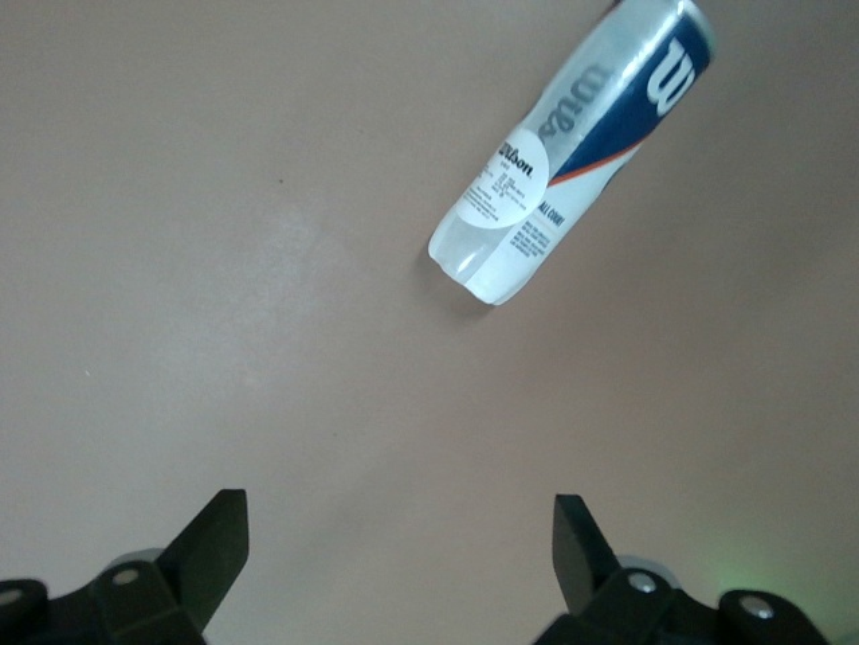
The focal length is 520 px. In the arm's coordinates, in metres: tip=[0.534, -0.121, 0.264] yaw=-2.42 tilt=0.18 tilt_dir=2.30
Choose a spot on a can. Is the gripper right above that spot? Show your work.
Can: pixel (642, 57)
Going straight down, the gripper lands at: (420, 316)
Error right in the picture ≈ 0.137 m
Error up in the picture ≈ 0.175 m
Picture right, in the arm's axes = (cos(yaw), sin(yaw)) = (cos(-2.42), sin(-2.42)) = (-0.751, -0.661)
Picture up, in the arm's axes = (-sin(yaw), cos(yaw)) = (0.661, -0.751)
Move = error right × picture right + error up × picture up = 0.137 × (-0.751, -0.661) + 0.175 × (0.661, -0.751) = (0.013, -0.222) m
Target = tip + move = (0.534, -0.121) + (0.013, -0.222) = (0.547, -0.343) m
Length of the move = √(0.013² + (-0.222)²) = 0.222 m
Lined up (within 0.02 m)? 0.222 ≥ 0.02, so no
